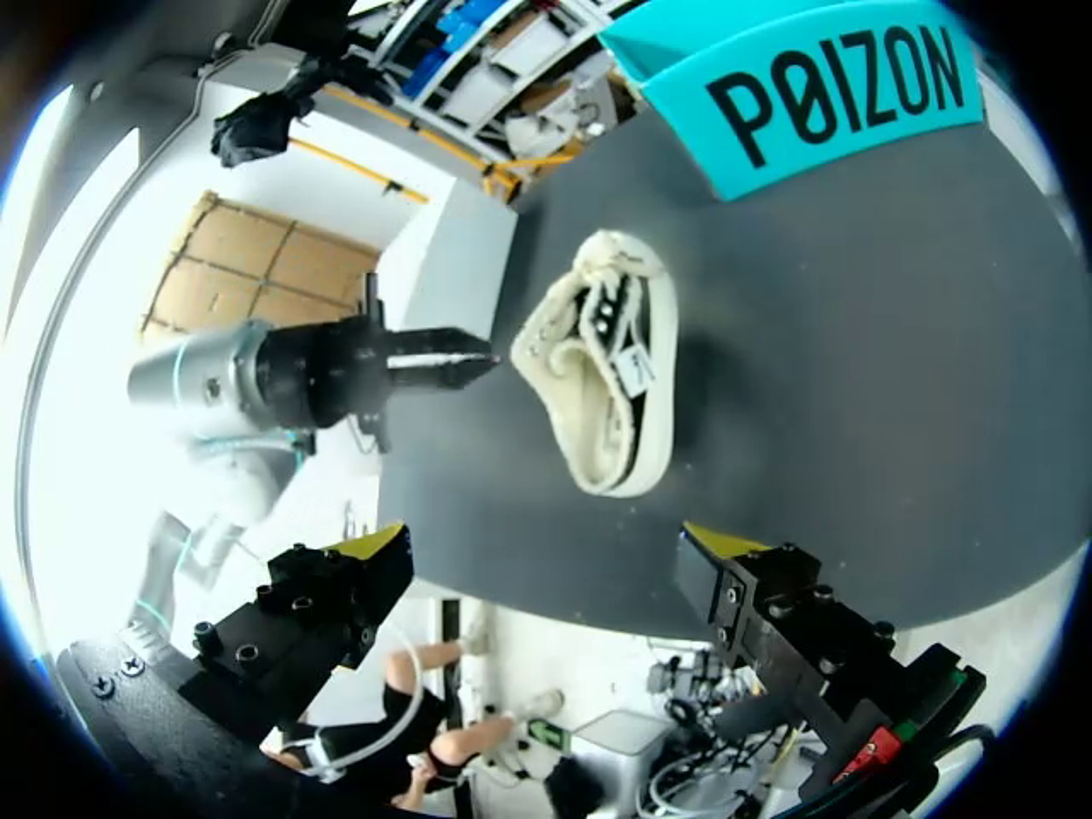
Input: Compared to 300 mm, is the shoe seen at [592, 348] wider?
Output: nope
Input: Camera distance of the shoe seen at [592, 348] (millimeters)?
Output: 254 mm
